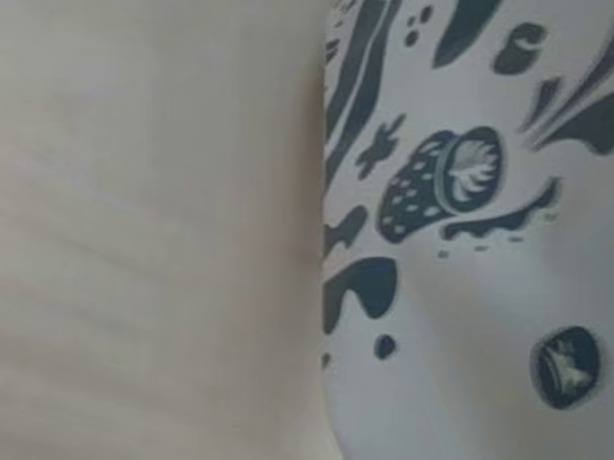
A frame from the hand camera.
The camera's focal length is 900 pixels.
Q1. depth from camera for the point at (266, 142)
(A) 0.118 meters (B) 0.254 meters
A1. (B)

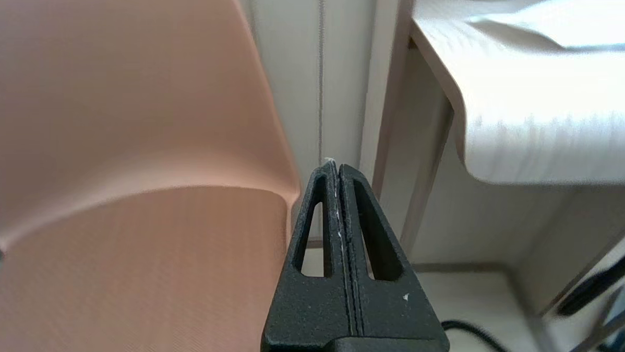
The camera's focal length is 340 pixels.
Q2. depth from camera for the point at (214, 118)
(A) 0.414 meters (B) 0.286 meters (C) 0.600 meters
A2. (C)

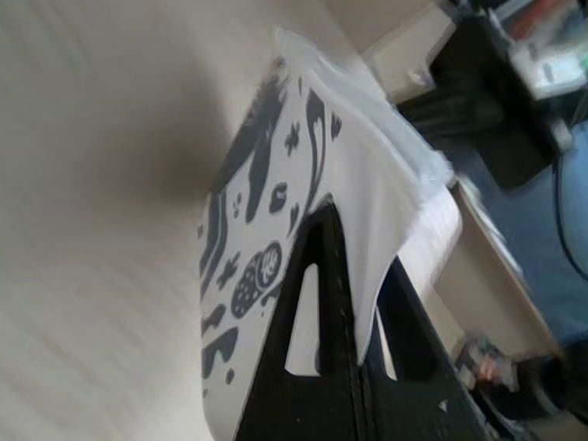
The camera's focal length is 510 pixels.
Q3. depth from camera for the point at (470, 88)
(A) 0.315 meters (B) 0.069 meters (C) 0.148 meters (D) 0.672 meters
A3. (A)

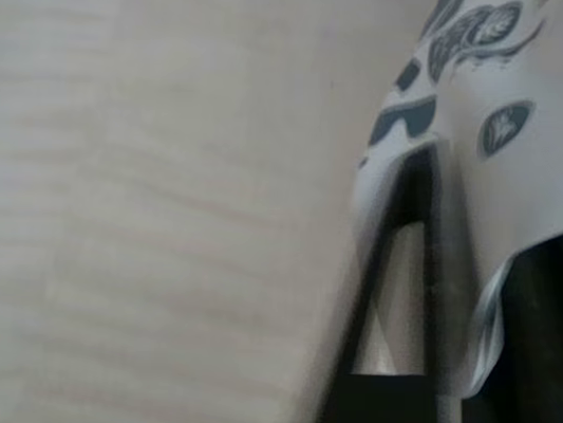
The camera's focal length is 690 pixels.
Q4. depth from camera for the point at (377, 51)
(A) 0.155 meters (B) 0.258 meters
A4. (B)

